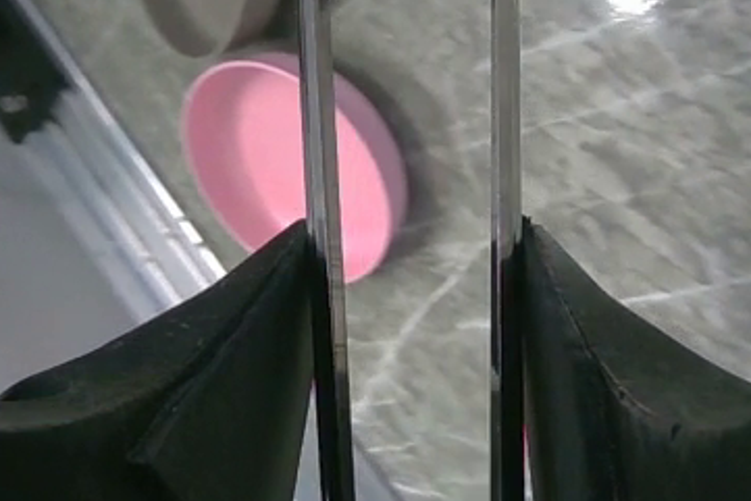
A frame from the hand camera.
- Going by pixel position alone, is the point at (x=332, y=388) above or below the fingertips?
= below
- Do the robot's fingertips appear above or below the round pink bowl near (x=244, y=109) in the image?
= below
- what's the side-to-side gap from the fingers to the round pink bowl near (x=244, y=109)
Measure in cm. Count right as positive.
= -8.9
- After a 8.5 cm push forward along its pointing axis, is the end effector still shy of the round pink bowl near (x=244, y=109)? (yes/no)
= yes
